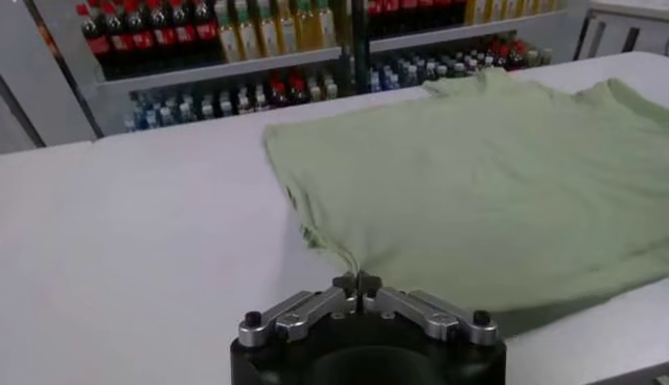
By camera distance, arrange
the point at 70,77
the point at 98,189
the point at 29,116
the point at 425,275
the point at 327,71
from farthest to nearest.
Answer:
1. the point at 29,116
2. the point at 327,71
3. the point at 70,77
4. the point at 98,189
5. the point at 425,275

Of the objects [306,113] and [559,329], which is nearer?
[559,329]

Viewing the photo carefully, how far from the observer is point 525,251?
0.35 metres

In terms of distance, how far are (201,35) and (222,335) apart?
119.9 cm

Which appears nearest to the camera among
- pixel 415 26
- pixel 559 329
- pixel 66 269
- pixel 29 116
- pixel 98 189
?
pixel 559 329

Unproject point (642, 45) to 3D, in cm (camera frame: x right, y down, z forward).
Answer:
(206.0, -101.9, 229.5)

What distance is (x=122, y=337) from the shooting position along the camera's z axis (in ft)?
1.04

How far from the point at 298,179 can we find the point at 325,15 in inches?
39.93

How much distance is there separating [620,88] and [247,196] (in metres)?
0.64

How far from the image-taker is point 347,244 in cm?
38.0

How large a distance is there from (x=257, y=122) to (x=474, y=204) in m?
0.42

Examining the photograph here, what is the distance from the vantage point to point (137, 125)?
133.5 cm

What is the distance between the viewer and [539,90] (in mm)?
639

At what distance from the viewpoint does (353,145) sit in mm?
545

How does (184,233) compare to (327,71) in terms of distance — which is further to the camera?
(327,71)

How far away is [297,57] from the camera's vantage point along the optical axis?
1289 mm

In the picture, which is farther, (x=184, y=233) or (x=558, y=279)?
(x=184, y=233)

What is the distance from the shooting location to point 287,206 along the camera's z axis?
0.45 metres

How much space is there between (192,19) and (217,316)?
1.19m

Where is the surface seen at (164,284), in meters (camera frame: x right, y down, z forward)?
(-0.180, 0.091, 0.362)

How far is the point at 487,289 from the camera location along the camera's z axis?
31.9 centimetres

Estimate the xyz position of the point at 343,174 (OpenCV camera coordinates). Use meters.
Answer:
(0.012, -0.033, 0.487)

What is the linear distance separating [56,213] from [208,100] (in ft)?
3.37
